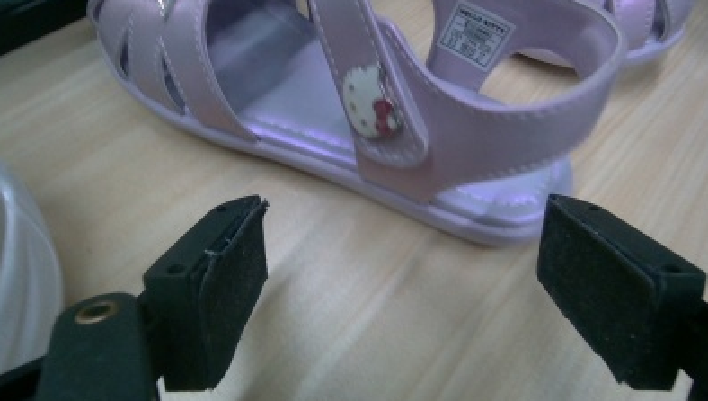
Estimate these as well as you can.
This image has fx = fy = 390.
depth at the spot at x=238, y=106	13 centimeters.
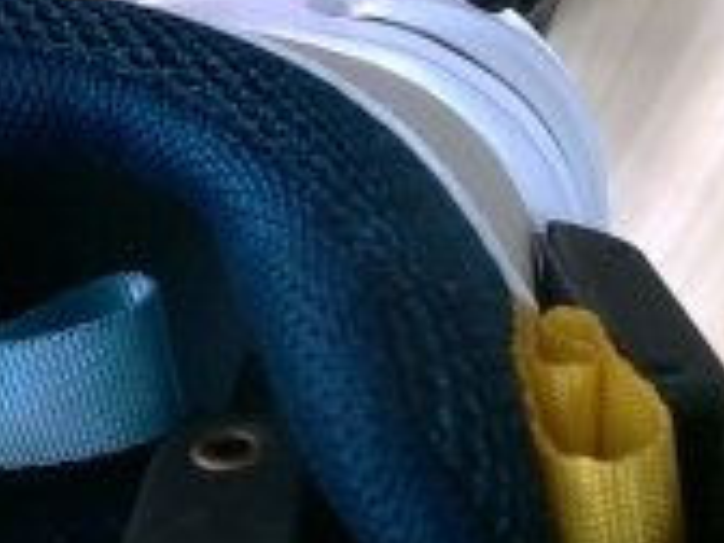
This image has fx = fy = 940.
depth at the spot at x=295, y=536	7 centimeters.
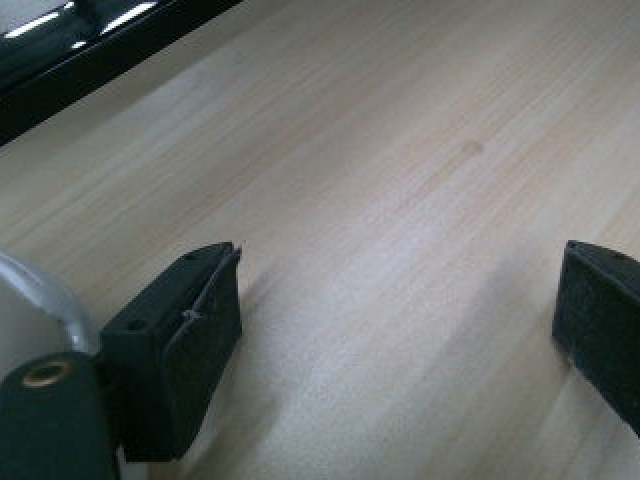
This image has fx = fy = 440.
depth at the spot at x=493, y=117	13 centimeters.
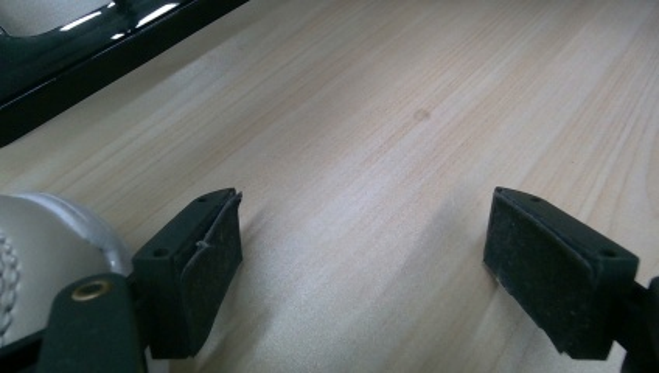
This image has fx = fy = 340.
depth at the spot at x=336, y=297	10 centimeters.
